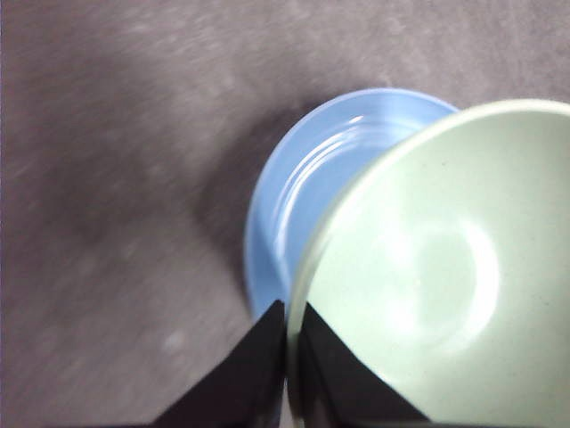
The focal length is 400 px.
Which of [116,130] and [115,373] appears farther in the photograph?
[116,130]

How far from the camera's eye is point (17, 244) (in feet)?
0.646

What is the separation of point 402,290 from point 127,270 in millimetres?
138

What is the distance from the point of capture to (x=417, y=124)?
267 mm

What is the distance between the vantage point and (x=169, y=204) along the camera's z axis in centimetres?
22.3

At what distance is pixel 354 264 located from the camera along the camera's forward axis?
150 millimetres

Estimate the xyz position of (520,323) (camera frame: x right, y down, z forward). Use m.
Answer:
(0.091, 0.043, 0.162)

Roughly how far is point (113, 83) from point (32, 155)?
57 millimetres

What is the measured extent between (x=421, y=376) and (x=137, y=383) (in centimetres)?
13.6

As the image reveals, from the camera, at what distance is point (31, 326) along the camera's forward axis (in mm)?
192

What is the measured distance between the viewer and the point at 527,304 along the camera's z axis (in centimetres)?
16.2

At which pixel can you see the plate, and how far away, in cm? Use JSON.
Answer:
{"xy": [304, 195], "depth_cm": 24.2}

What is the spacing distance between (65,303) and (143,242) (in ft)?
0.152

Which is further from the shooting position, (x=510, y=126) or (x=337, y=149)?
(x=337, y=149)

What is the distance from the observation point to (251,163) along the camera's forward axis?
243 mm

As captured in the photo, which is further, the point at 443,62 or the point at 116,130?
the point at 443,62

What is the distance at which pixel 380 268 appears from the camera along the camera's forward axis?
15.6cm

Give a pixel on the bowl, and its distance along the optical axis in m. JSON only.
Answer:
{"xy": [446, 276], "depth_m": 0.162}

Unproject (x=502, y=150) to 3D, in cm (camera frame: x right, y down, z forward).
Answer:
(7.1, -2.1, 13.6)
